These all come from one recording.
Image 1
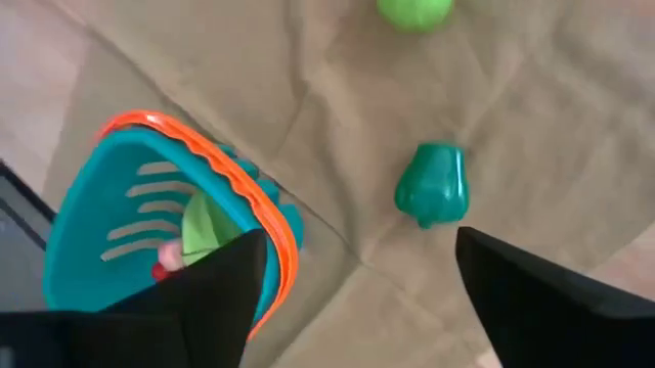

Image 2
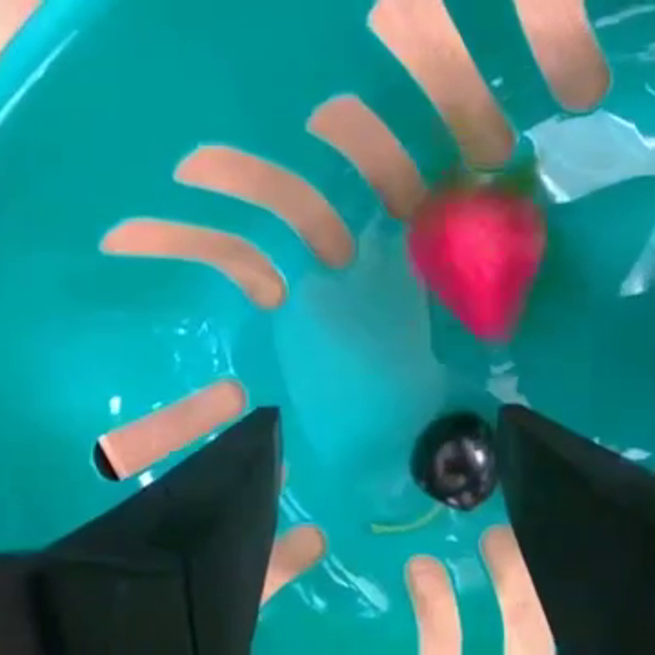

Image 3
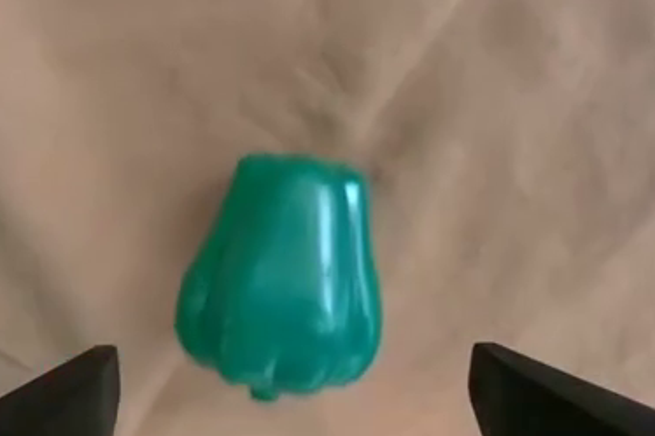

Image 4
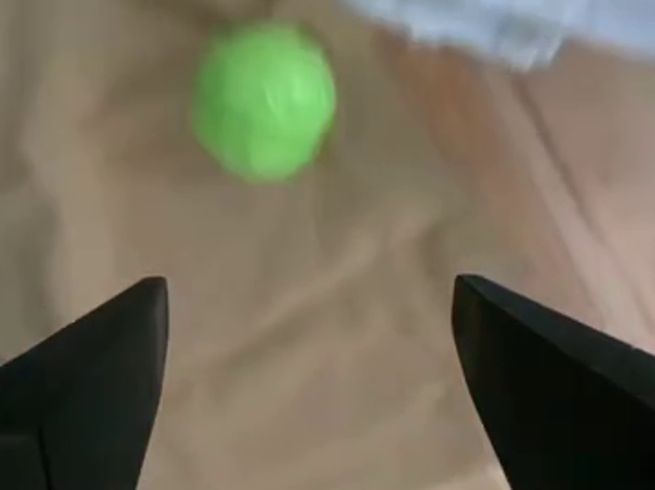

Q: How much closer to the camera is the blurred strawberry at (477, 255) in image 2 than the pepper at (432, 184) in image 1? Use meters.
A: 0.056m
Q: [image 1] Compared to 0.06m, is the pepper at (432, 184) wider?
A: no
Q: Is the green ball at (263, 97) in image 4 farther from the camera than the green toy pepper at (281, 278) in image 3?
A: yes
